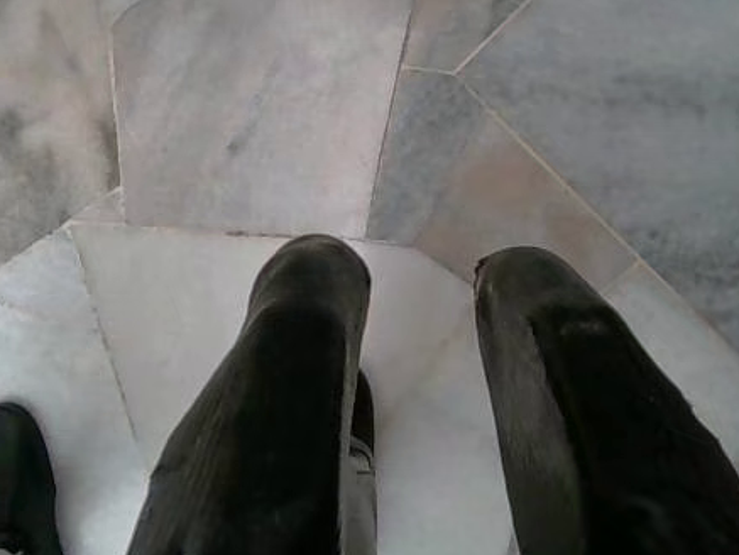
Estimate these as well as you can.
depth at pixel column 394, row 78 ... 65.1 cm
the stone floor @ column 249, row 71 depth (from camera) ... 65.4 cm
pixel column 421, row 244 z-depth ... 64.9 cm
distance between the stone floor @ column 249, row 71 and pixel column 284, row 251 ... 59.9 cm
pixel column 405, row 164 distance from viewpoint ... 65.0 cm
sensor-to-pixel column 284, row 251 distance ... 9.7 cm
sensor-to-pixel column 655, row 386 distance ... 6.7 cm
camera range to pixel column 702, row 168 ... 64.7 cm
